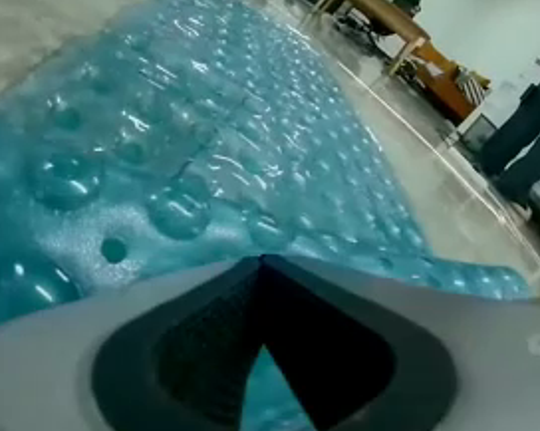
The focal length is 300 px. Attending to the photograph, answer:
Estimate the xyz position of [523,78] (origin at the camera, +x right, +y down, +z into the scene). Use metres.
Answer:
(2.476, -1.105, 2.198)

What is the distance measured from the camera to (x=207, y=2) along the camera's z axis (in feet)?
1.407

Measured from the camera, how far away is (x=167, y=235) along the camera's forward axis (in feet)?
0.491

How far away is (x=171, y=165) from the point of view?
0.177m

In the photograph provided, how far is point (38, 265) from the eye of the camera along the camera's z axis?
0.334 ft

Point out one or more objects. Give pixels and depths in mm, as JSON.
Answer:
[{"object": "mat", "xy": [203, 128], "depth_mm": 219}]

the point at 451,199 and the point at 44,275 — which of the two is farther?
the point at 451,199

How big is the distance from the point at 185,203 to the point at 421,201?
1.322ft

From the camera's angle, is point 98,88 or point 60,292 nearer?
point 60,292

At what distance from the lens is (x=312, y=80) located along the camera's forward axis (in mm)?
496

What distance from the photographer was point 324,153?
1.072 feet

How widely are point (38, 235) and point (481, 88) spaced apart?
3888 mm

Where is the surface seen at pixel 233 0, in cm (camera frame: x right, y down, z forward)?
(-8.2, -48.6, 56.0)

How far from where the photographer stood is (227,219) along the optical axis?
18.0cm

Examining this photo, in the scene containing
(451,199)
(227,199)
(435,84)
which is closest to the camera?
(227,199)

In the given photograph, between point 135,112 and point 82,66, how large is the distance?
0.176ft

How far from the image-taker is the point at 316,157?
0.308 metres

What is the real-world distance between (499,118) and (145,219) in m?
3.198
